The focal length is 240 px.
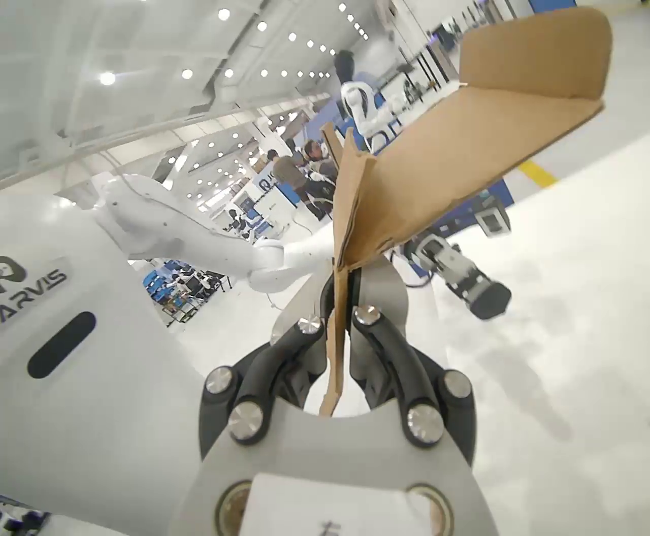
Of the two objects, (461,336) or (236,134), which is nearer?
(461,336)

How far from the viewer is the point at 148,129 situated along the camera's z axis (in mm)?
4215

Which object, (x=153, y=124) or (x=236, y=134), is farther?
(x=236, y=134)

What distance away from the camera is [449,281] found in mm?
359

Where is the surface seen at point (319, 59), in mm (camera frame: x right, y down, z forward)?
(-458, -4868, 5953)

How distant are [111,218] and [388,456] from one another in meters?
0.473

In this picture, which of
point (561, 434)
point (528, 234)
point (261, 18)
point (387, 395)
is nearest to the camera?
point (387, 395)

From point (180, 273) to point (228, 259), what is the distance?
193.01 inches

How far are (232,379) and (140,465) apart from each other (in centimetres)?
31.8

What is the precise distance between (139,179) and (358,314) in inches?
18.62

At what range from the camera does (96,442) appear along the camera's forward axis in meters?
0.205

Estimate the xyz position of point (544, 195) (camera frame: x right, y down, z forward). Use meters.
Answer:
(0.452, -0.125, 0.523)

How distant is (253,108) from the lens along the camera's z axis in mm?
5828

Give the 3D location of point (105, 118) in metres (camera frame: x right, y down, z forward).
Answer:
(-3.734, -2.157, 3.500)

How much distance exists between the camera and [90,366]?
214 mm

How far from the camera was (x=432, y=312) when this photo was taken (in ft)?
1.709

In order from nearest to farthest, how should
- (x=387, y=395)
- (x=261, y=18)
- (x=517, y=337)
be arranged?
(x=387, y=395)
(x=517, y=337)
(x=261, y=18)

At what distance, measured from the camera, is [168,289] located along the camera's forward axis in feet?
14.535

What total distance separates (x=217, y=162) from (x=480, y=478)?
6.631 m

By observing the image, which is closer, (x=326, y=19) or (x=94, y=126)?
(x=94, y=126)

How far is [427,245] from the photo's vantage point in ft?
1.120

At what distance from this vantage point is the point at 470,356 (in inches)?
15.38

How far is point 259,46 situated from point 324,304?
6.533 meters
